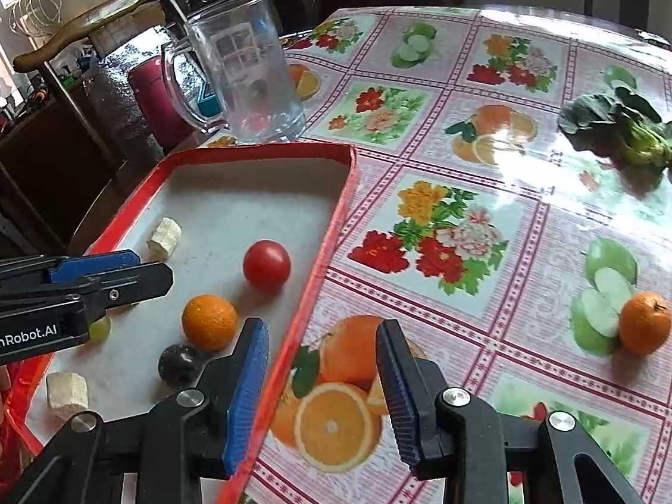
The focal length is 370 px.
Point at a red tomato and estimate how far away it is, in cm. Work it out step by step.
Position in the image: (266, 264)
Endpoints: (253, 287), (280, 244)
Size in pixels = √((280 - 253)² + (287 - 244)²) = 51 px
True size ≈ 3.2 cm
Depth = focal length · true size / size in pixels = 370 · 3.2 / 51 = 23.2 cm
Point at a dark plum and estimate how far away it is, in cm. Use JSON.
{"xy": [180, 363], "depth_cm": 19.3}
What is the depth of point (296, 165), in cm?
30.9
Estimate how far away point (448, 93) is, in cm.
34.1
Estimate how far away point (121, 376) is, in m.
0.22
